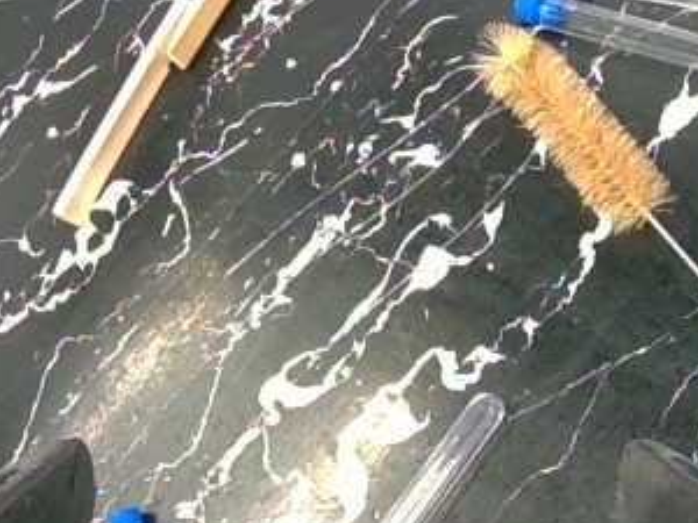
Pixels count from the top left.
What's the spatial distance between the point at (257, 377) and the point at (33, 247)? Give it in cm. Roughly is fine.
14 centimeters.
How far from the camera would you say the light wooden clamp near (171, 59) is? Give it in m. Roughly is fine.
0.43 meters.
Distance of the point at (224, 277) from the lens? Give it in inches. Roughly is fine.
15 inches.
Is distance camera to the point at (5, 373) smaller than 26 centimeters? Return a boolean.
False
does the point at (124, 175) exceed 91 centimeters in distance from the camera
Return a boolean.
False
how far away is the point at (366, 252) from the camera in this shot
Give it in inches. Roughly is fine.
14 inches.
